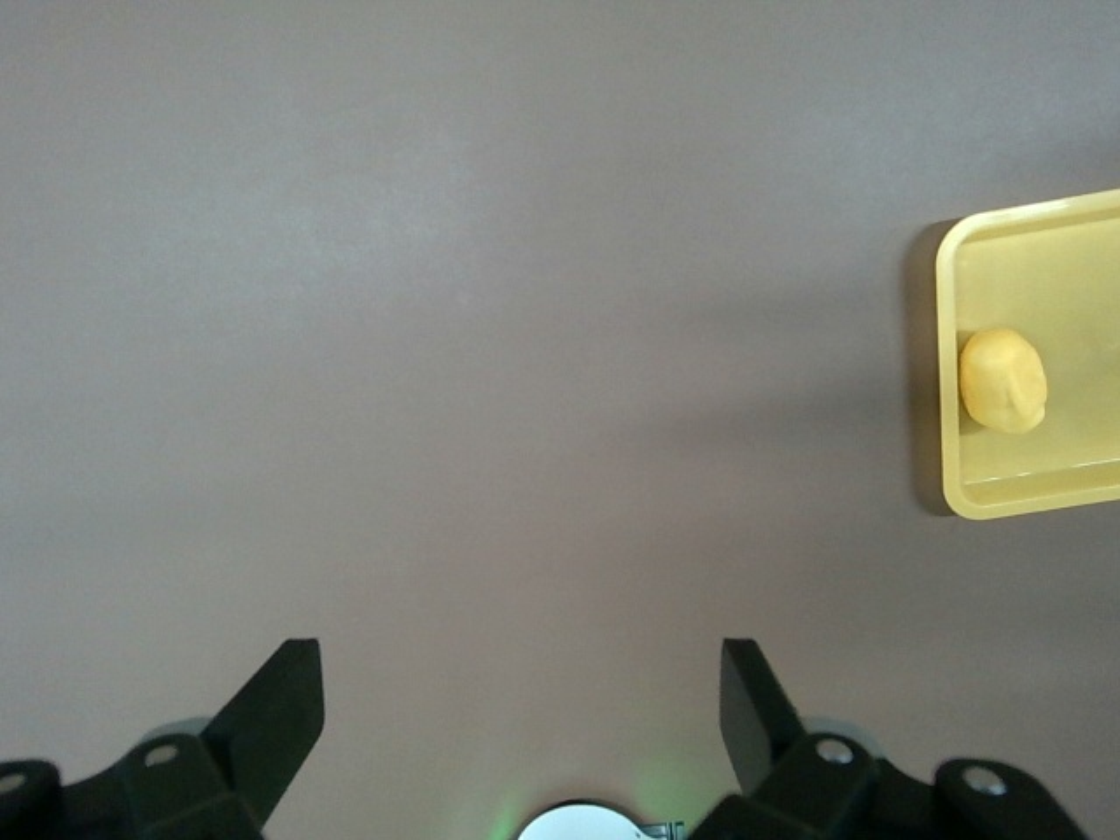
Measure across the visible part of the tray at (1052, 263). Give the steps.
Real size: about 26.0 cm
Edge pixels: (1027, 207), (1027, 511)
Apparent size = 511 - 207 = 304 px
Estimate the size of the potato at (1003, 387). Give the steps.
Real size: about 8.8 cm
Edge pixels: (1003, 328), (1003, 433)
Apparent size = 433 - 328 = 105 px
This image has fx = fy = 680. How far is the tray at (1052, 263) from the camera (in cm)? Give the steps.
Distance from the camera = focal length * real size / apparent size = 680 * 26.0 / 304 = 58.2 cm
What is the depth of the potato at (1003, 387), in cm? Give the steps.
Distance from the camera = focal length * real size / apparent size = 680 * 8.8 / 105 = 57.0 cm
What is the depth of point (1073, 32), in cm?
52.2
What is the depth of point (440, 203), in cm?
56.1
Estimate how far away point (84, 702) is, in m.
0.680
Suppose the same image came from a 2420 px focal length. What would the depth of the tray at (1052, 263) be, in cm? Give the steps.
Distance from the camera = focal length * real size / apparent size = 2420 * 26.0 / 304 = 207.0 cm
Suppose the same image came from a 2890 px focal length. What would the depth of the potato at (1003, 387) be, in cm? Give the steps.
Distance from the camera = focal length * real size / apparent size = 2890 * 8.8 / 105 = 242.2 cm
